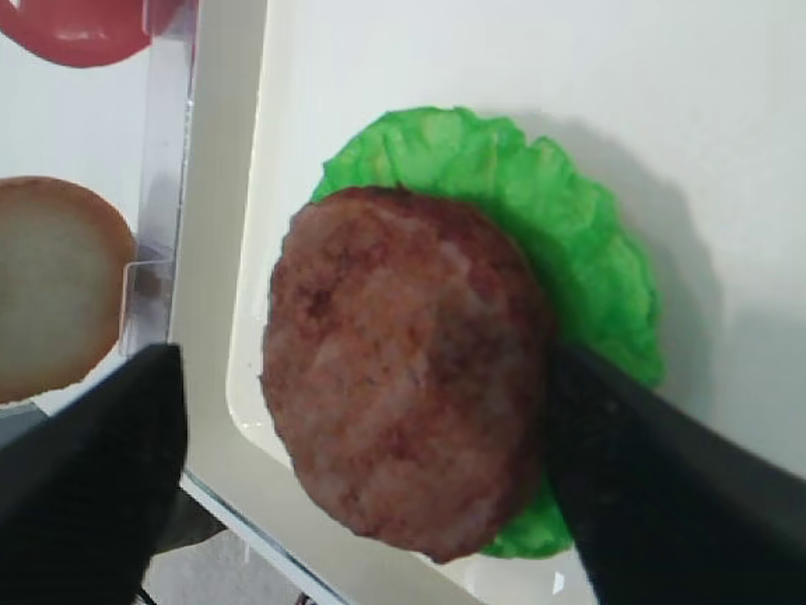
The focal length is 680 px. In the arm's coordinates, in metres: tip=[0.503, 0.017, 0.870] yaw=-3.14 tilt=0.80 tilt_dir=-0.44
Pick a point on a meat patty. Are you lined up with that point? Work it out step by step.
Meat patty: pixel (410, 325)
Going straight down, the gripper lands at: (479, 354)
Offset right in the picture ≈ -0.019 m
Offset up in the picture ≈ 0.004 m
Picture right, in the arm's axes = (cos(yaw), sin(yaw)) = (cos(-3.14), sin(-3.14)) = (-1.000, -0.002)
Picture up, in the arm's axes = (-sin(yaw), cos(yaw)) = (0.002, -1.000)
Move = offset right × picture right + offset up × picture up = -0.019 × (-1.000, -0.002) + 0.004 × (0.002, -1.000) = (0.019, -0.004) m
Goal = tip + move = (0.503, 0.017) + (0.019, -0.004) = (0.522, 0.013) m
Length of the move = √(0.019² + (-0.004)²) = 0.019 m
Lined up (within 0.02 m)? 0.019 < 0.02, so yes
